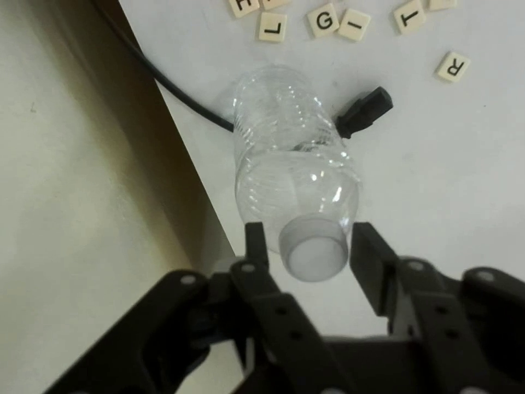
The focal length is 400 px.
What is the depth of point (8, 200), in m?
0.238
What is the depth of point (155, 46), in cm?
31.5
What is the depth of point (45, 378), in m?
0.239
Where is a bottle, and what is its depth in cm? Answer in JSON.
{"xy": [297, 182], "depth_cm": 18.6}
